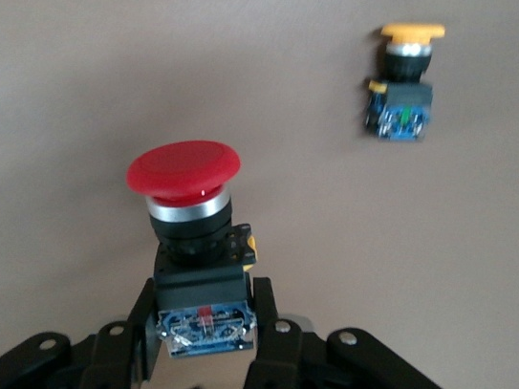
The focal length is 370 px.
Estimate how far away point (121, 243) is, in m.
0.31
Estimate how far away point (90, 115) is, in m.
0.27
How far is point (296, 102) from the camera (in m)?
0.28
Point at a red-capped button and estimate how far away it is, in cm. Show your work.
Position in the image: (180, 174)
Edges: (127, 173), (235, 173)
Apparent size = 235 - 127 = 108 px
Physical size: about 3.6 cm
Depth = focal length * physical size / apparent size = 370 * 3.6 / 108 = 12.3 cm
